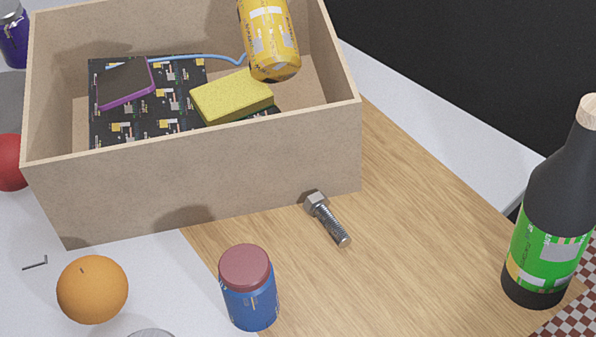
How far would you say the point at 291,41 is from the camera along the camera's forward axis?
891 millimetres

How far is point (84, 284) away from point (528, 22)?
870mm

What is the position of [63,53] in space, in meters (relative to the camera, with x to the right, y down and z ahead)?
(-0.349, -0.172, 1.033)

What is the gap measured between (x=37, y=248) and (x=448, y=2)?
0.869 meters

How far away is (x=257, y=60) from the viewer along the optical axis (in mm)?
879

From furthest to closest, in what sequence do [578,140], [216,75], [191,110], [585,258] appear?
[585,258] > [216,75] > [191,110] > [578,140]

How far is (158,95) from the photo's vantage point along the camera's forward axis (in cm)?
98.6

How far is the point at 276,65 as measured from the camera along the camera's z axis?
88.3 centimetres

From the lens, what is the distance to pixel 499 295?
0.831m

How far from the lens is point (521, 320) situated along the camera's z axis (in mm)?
808

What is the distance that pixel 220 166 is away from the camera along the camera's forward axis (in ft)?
2.795

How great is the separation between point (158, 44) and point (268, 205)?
32.1 cm

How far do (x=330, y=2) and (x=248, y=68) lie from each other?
726 mm

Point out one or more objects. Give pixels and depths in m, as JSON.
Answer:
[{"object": "bolt", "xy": [326, 217], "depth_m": 0.892}, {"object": "bottle", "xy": [554, 218], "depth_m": 0.684}]

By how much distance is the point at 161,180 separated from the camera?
33.39 inches

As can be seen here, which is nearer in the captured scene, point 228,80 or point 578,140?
point 578,140

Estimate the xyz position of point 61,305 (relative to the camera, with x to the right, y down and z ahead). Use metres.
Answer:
(-0.273, 0.159, 0.803)

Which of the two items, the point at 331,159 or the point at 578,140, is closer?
the point at 578,140
